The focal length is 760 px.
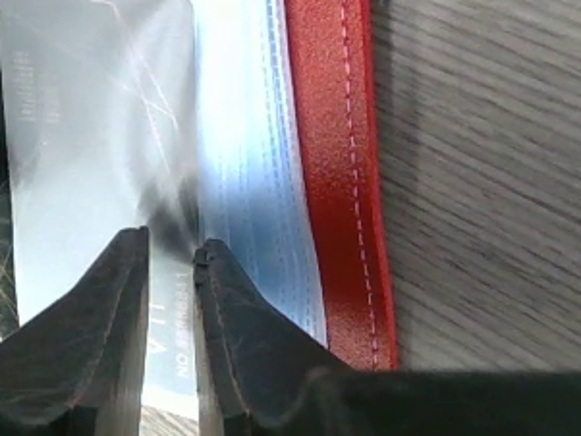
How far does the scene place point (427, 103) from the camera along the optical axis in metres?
0.127

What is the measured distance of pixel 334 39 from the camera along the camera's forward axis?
12.2 cm

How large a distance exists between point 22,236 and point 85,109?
36mm

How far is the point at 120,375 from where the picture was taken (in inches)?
3.70

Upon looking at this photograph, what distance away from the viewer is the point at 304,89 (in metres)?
0.127

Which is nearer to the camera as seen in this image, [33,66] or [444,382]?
[444,382]

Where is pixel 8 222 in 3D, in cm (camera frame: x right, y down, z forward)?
(-6.3, 0.1, 16.2)

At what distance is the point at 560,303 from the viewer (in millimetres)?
126

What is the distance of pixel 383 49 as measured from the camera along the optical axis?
0.128 meters

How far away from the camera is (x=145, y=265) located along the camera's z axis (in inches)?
5.38

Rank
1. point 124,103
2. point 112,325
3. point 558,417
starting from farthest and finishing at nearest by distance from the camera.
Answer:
point 124,103 > point 112,325 > point 558,417

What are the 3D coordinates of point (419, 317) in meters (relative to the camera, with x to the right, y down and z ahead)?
(0.022, 0.017, 0.139)

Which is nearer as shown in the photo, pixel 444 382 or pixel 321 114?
pixel 444 382

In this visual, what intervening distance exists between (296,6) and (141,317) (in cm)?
6.0

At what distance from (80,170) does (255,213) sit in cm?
4.0

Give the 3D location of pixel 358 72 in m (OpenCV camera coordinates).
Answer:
(0.011, -0.023, 0.123)

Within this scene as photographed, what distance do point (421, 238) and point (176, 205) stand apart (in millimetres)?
46

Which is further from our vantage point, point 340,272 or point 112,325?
point 340,272

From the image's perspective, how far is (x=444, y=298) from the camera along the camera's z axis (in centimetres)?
13.6

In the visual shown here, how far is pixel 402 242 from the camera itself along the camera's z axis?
136 millimetres

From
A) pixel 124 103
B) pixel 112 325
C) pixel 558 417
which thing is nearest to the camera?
pixel 558 417

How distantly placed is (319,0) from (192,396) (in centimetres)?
8.8

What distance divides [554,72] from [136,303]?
73mm
